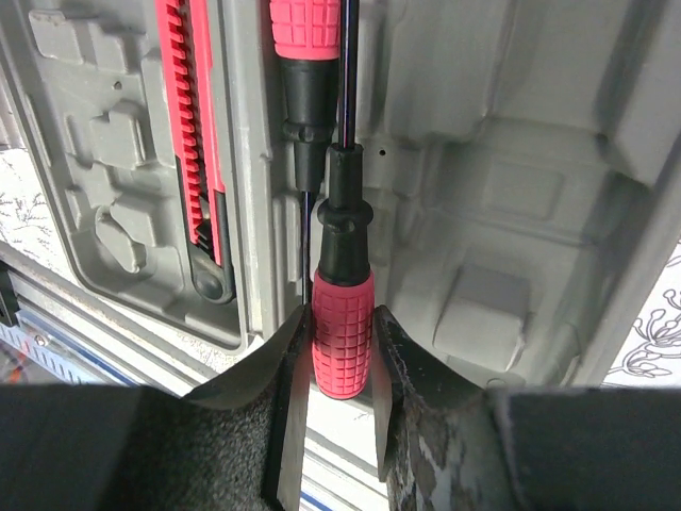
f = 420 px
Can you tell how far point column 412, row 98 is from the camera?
Depth: 117 mm.
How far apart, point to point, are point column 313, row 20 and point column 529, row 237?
approx 88 mm
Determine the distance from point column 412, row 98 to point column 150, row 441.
Roughly 109 mm.
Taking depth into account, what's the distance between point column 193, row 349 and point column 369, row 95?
Looks like 203 mm.
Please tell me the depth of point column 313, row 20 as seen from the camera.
The depth is 109 mm.
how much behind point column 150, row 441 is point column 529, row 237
By about 94 mm.
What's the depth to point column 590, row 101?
Somewhere near 103 mm.
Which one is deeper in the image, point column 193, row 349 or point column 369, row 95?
It would be point column 193, row 349.
